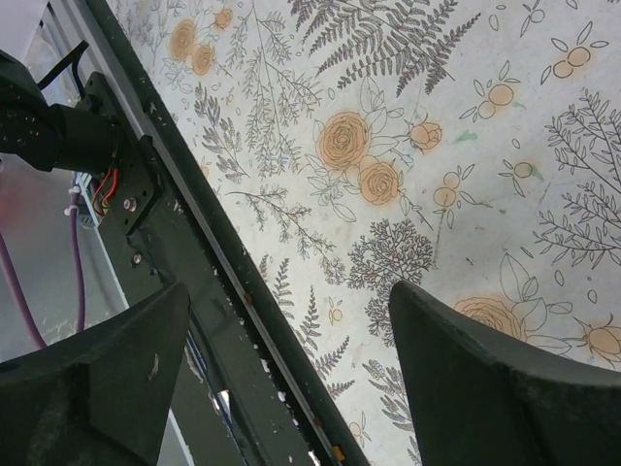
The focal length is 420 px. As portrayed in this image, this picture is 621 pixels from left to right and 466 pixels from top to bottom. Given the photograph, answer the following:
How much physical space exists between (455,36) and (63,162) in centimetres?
35.7

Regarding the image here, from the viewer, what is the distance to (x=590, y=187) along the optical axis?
20.5cm

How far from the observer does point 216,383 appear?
340 millimetres

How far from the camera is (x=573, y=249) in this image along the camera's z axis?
0.208 m

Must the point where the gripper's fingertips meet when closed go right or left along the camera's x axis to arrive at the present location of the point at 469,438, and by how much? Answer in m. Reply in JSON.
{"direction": "right", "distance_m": 0.040}

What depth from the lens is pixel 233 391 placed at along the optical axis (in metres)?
0.330

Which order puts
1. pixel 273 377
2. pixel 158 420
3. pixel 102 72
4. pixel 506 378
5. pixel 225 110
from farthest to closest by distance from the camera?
pixel 102 72
pixel 225 110
pixel 273 377
pixel 158 420
pixel 506 378

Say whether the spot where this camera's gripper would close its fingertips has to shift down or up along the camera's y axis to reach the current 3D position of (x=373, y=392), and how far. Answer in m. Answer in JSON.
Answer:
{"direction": "down", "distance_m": 0.080}

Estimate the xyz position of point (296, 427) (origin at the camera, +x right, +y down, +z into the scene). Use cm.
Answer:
(-1.0, 13.7, 29.3)

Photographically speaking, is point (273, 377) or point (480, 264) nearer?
point (480, 264)

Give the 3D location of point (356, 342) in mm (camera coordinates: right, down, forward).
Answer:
(29, 70, 272)

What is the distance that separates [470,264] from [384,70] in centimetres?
13.3

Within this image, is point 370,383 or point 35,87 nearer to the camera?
point 370,383

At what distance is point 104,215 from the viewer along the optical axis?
0.451m

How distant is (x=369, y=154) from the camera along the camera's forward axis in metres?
0.273

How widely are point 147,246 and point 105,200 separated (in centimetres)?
8.9

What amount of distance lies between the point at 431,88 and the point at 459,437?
212mm

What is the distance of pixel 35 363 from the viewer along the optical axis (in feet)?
0.244

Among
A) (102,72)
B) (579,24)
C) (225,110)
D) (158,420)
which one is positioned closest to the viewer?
(158,420)

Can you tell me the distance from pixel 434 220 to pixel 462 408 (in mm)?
170

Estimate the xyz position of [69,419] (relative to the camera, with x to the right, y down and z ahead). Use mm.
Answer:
(-41, 32, 68)

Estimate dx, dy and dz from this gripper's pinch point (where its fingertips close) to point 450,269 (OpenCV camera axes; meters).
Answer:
(0.087, 0.001, 0.092)

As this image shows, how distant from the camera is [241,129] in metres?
0.342

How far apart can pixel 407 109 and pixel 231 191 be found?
15.5cm

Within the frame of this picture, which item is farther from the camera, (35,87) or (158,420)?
(35,87)

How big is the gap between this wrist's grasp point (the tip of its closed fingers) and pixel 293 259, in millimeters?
155

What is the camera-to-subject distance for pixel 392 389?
256 millimetres
